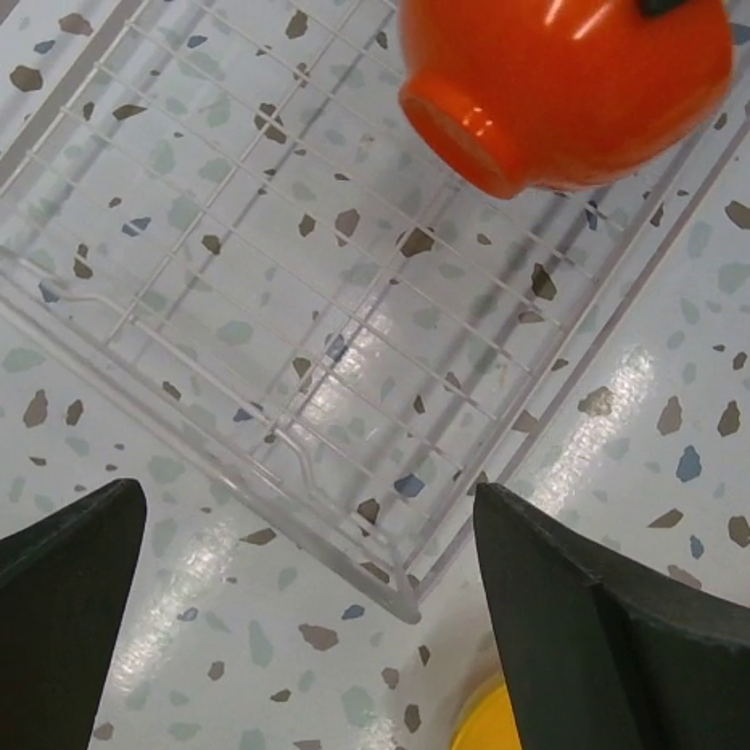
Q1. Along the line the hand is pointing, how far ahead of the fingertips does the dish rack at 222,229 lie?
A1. 21.0 cm

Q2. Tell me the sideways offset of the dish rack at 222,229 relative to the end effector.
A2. 5.4 cm left

